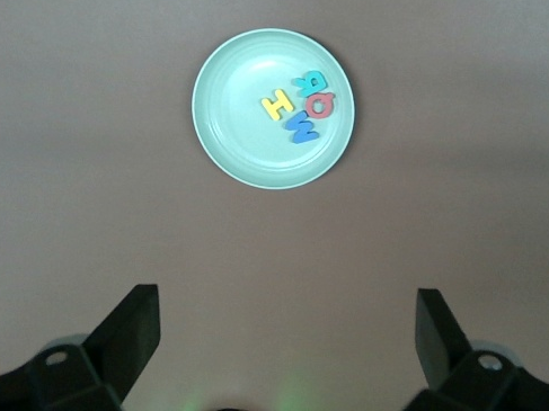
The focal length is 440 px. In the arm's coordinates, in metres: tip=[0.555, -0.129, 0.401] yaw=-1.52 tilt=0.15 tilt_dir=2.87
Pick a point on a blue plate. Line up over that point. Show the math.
Blue plate: pixel (268, 152)
Spot straight below the gripper: (321, 122)
Gap right in the picture ≈ -0.070 m
Gap up in the picture ≈ -0.038 m
Picture right, in the arm's axes = (cos(yaw), sin(yaw)) = (cos(-1.52), sin(-1.52)) = (0.051, -0.999)
Picture up, in the arm's axes = (-sin(yaw), cos(yaw)) = (0.999, 0.051)
Move = gap right × picture right + gap up × picture up = -0.070 × (0.051, -0.999) + (-0.038) × (0.999, 0.051) = (-0.042, 0.068) m
Target = tip + move = (0.555, -0.129) + (-0.042, 0.068) = (0.513, -0.061) m
Length of the move = √((-0.042)² + 0.068²) = 0.080 m
Lined up already (within 0.02 m)? 0.080 ≥ 0.02, so no
